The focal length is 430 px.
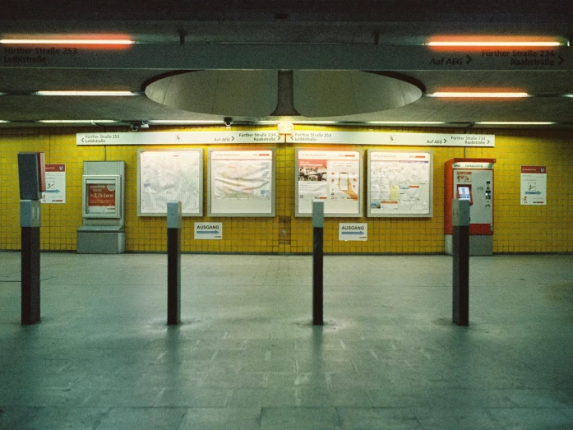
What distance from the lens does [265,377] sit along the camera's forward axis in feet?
8.96

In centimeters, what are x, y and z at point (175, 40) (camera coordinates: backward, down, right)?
(-616, -253, -161)

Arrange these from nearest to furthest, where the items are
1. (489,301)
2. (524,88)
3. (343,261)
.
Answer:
(489,301) → (524,88) → (343,261)

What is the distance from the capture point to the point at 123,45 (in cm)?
573

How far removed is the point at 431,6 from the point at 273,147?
6.10 metres

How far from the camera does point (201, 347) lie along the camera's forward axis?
336cm

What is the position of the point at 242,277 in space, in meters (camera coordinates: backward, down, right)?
(-7.16, 1.05, -0.73)

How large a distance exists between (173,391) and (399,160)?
961 cm

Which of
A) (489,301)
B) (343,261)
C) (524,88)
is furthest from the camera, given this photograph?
(343,261)

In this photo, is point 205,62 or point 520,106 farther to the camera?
point 520,106

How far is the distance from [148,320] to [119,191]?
24.9 ft

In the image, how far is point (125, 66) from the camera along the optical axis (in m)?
5.72

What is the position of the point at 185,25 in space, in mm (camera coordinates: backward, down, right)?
(-5614, -2511, -1337)

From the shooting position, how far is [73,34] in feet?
18.5

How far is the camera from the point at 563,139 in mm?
11506

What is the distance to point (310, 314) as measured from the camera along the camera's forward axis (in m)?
4.50

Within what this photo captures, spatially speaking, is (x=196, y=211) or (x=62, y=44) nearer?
(x=62, y=44)

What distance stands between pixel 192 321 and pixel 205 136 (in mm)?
7405

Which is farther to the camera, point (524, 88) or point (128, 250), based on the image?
point (128, 250)

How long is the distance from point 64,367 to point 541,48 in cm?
673

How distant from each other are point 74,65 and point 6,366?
4219 mm

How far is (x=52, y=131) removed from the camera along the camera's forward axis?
1149 centimetres

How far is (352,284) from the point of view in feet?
21.3
